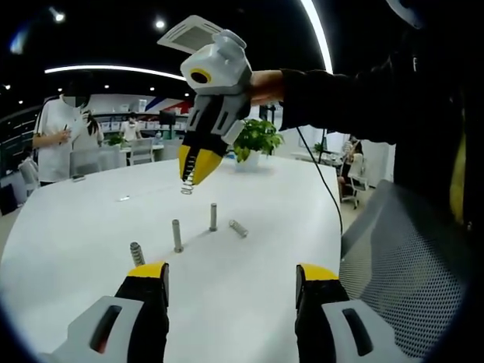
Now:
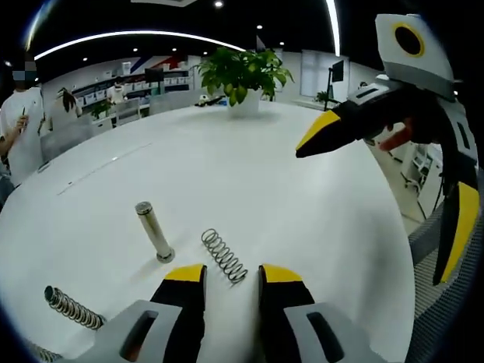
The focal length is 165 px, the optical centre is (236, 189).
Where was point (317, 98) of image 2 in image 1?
[314, 149]
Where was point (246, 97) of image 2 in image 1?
[249, 156]
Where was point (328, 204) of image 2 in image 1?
[288, 218]
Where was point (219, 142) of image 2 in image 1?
[231, 188]
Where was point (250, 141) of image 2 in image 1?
[250, 188]
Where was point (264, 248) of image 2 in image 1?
[254, 228]
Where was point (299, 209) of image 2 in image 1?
[272, 219]
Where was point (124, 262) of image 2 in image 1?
[192, 230]
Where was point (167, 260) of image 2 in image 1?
[214, 230]
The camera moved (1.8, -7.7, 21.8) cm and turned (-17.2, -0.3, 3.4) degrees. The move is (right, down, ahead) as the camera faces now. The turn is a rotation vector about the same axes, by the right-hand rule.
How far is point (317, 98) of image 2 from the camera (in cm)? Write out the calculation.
In image 1: (314, 149)
Lens distortion: too large to triangulate
Depth: about 322.7 cm
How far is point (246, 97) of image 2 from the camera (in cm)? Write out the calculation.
In image 1: (249, 156)
Lens distortion: too large to triangulate
Depth: about 58.5 cm
